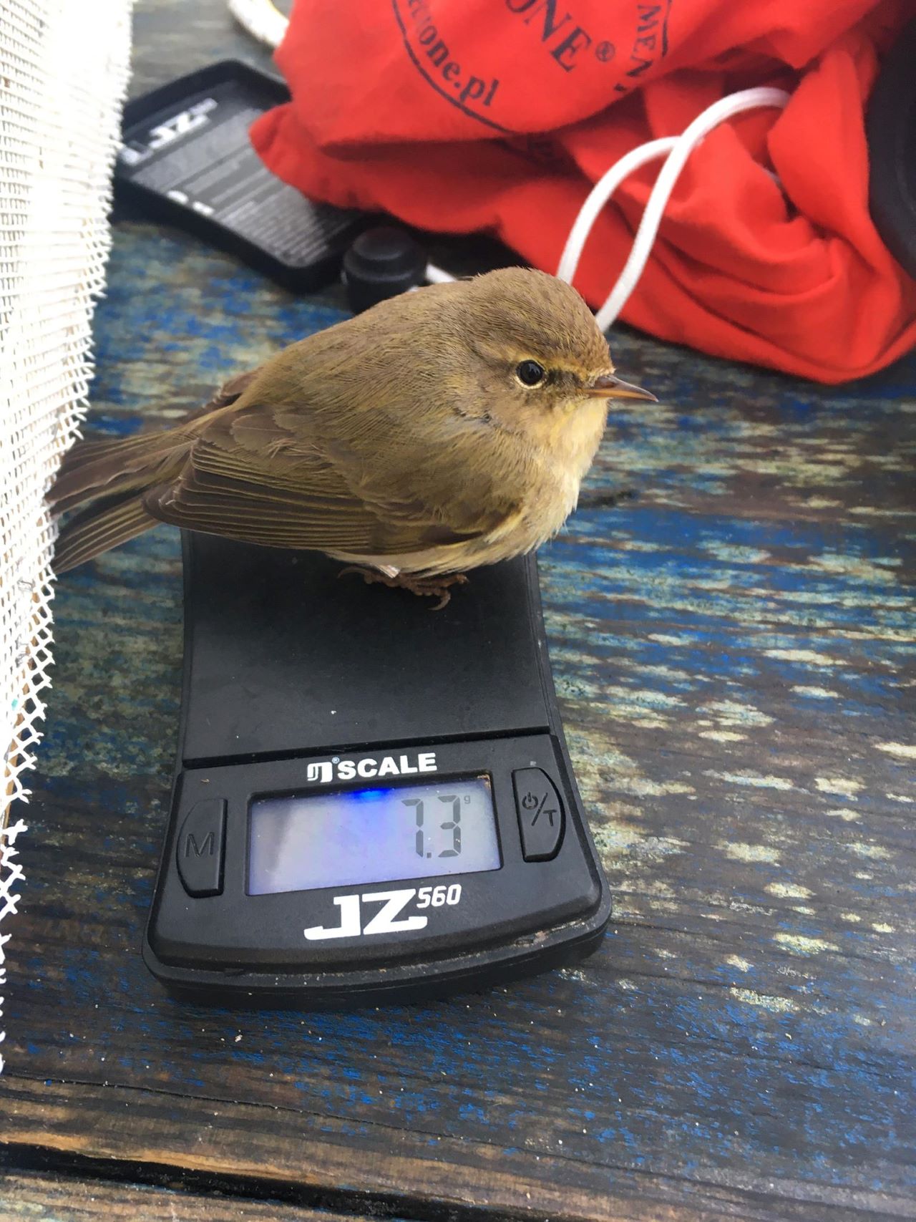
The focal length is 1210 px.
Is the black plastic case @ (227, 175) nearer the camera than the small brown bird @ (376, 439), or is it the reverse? the small brown bird
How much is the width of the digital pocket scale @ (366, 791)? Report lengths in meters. 0.07 m
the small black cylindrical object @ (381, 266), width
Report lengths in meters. 0.02 m
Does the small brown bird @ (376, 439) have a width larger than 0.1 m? no
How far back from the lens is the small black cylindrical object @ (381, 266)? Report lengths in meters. 0.26 m
